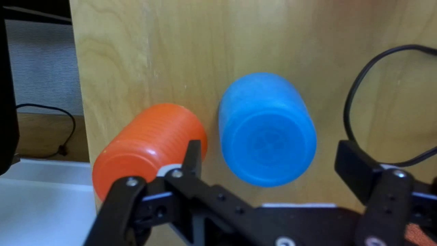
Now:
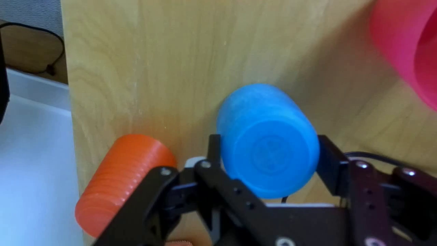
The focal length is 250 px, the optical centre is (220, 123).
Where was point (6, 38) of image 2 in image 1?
[20, 129]
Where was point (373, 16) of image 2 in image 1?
out of view
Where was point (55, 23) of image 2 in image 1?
[65, 104]
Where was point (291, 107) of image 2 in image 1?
moved
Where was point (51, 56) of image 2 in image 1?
[62, 137]
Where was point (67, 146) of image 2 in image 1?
[81, 219]
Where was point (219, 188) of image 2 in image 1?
on the gripper
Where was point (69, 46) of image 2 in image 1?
[75, 17]
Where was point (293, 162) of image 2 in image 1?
moved
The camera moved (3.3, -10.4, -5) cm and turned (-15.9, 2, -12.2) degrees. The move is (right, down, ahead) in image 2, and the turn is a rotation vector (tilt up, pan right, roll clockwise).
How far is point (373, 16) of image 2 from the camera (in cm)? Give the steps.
In image 1: out of view, so can't triangulate
Depth ≈ 17.6 cm
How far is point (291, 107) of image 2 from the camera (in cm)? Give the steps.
In image 1: it moved, so can't triangulate
Depth ≈ 16.3 cm
